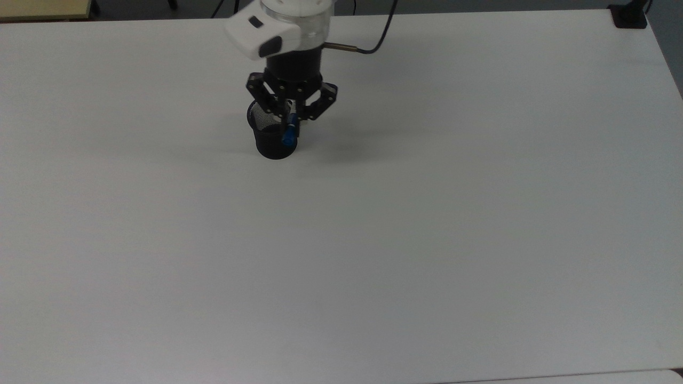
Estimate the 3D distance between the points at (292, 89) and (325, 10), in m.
0.140
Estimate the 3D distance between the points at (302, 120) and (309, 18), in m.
0.188
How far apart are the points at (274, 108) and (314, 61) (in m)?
0.120
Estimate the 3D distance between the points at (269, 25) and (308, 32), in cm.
4.8
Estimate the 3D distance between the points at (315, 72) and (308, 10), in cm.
10.3
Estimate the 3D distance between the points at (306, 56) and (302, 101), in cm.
8.8
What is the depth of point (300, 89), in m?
0.664
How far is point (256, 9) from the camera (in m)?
0.570
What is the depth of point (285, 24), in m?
0.553
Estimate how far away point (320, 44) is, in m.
0.633
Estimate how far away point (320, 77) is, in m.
0.675
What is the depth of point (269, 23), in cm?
55.6
